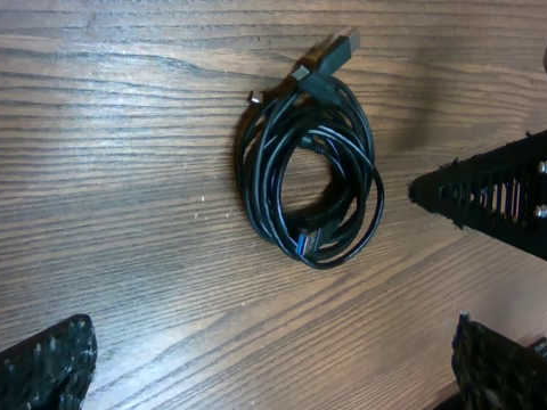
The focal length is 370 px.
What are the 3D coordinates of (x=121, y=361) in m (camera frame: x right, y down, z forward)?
(-0.089, 0.092, 0.218)

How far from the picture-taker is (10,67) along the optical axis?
164 millimetres

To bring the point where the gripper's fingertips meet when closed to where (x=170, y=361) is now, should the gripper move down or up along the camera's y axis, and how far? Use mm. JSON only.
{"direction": "down", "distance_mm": 65}

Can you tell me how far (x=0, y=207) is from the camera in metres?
0.172

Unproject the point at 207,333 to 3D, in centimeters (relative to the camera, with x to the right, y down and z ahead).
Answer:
(-4.3, 8.4, 24.3)

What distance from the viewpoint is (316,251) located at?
0.823ft

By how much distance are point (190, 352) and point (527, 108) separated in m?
0.403

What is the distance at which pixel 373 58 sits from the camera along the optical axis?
0.265 m

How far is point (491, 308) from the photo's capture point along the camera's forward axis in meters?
0.433

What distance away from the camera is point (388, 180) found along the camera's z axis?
0.299 m

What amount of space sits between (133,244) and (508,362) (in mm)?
184

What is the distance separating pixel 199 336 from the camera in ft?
0.790

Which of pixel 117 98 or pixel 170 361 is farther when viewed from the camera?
pixel 170 361

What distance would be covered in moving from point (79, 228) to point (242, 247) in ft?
0.315

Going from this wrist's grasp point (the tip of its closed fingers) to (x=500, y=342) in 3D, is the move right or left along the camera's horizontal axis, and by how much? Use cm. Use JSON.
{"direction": "right", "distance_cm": 4.8}

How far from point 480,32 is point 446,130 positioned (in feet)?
0.297

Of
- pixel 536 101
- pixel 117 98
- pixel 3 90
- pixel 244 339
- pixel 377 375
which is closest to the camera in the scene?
pixel 3 90

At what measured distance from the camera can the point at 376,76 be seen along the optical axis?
0.270 metres

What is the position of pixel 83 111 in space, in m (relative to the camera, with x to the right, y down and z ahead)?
(-0.093, -0.046, 0.181)

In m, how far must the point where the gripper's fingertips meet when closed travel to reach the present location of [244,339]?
0.176

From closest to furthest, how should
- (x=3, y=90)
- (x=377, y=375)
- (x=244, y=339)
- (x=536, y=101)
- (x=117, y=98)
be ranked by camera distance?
1. (x=3, y=90)
2. (x=117, y=98)
3. (x=244, y=339)
4. (x=377, y=375)
5. (x=536, y=101)

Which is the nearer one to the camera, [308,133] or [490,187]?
[490,187]

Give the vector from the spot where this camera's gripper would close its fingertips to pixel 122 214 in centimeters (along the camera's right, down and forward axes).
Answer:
(-8.2, -2.9, 10.5)

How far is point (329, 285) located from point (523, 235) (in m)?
0.145

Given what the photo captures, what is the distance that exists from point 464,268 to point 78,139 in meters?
0.372

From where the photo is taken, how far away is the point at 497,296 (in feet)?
1.428

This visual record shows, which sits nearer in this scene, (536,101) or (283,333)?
(283,333)
